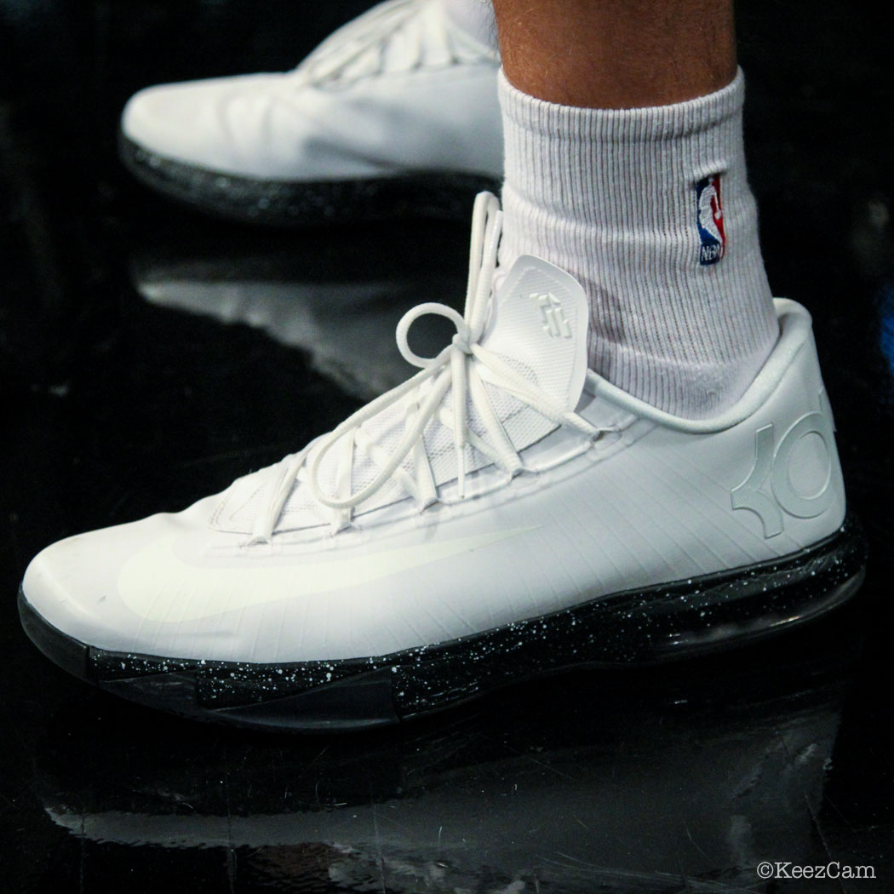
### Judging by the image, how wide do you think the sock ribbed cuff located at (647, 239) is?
3.7 inches

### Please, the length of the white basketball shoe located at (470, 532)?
12.2 inches

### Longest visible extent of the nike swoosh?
6.2 inches

